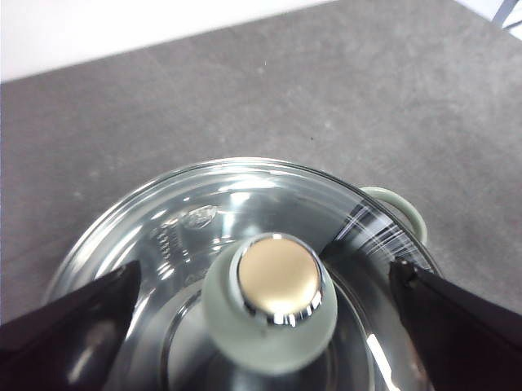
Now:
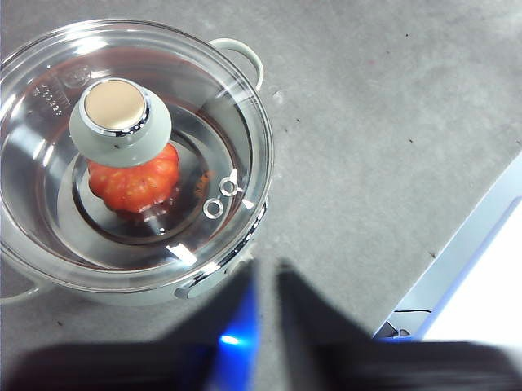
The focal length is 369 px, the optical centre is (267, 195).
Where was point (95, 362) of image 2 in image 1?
on the gripper
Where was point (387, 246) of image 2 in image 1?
out of view
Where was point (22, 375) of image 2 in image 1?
on the gripper
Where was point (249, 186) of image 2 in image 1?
out of view
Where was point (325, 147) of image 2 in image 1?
hidden
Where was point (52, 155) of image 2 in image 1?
[146, 312]
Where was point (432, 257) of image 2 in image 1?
out of view
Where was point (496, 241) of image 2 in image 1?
out of view
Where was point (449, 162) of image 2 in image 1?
out of view
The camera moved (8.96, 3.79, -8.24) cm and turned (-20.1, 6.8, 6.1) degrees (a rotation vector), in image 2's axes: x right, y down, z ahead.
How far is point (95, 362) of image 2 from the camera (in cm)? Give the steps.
Same point in image 1: it moves with the camera, so can't triangulate
Estimated depth ≈ 5.3 cm
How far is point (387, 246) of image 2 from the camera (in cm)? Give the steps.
Same point in image 1: out of view, so can't triangulate
Estimated depth ≈ 47.2 cm
